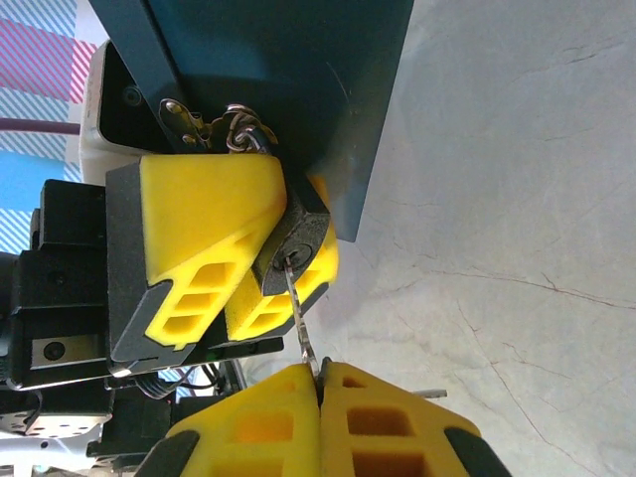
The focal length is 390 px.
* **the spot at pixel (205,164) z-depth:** 9.5 centimetres.
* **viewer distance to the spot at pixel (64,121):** 57.9 centimetres.
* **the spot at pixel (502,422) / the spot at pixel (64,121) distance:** 66.7 centimetres.
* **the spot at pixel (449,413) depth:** 6.7 centimetres.
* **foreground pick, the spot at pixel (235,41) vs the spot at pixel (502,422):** The spot at pixel (235,41).
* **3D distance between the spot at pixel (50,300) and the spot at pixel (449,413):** 12.0 centimetres.
